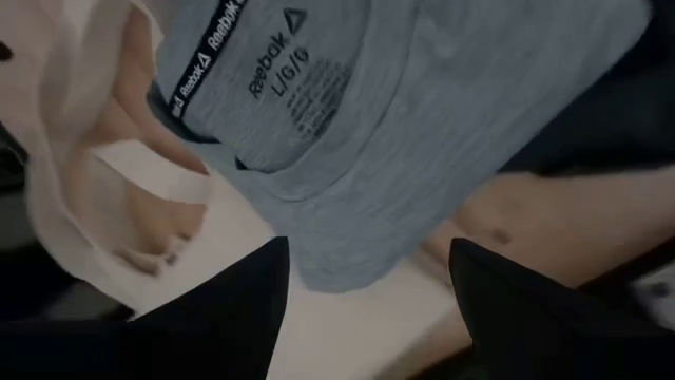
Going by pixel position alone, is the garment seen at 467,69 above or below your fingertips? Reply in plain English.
The garment seen at 467,69 appears above the fingertips in the photo.
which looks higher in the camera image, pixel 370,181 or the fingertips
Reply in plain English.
Pixel 370,181 is higher in the camera image.
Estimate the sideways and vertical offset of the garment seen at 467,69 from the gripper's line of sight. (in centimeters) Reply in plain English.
Needs 3.9 cm right and 5.3 cm up to point at the garment seen at 467,69.
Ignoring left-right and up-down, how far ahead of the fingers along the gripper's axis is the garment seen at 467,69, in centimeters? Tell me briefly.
Estimated 4.7 cm.
